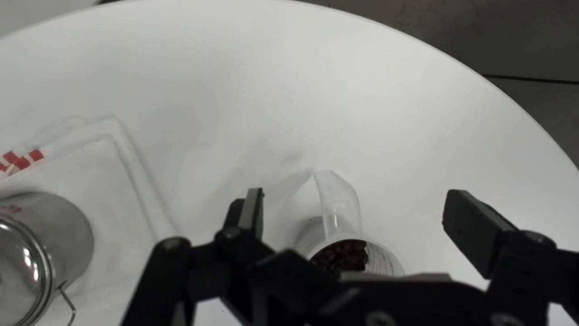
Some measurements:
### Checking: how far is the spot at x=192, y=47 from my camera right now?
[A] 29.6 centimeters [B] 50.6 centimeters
A

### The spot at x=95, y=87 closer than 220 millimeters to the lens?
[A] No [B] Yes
A

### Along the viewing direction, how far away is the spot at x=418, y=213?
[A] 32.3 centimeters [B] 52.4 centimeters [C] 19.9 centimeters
A

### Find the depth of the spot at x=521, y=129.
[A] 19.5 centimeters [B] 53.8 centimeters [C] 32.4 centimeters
C

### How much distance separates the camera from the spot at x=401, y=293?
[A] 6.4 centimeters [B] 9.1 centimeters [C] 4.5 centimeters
B

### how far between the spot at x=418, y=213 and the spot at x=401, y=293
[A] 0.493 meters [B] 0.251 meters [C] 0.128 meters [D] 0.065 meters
B

